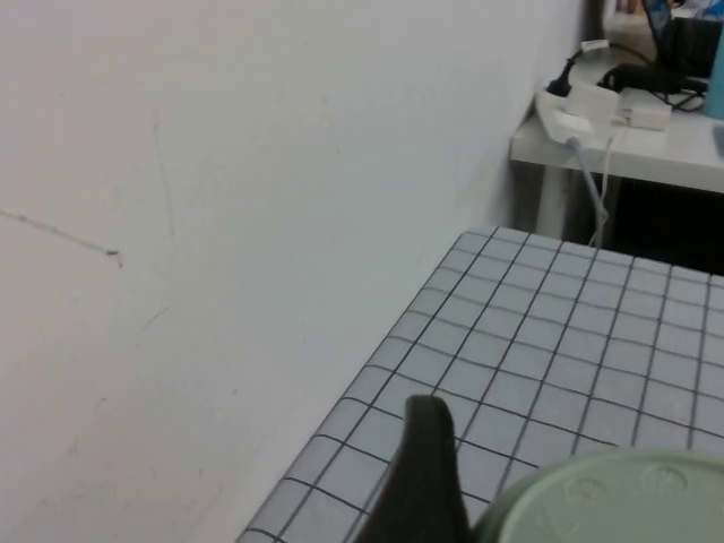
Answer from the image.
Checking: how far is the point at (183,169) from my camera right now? That's 33.9 centimetres.
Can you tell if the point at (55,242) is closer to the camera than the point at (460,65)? Yep
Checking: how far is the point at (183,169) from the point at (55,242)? Approximately 7.9 centimetres.
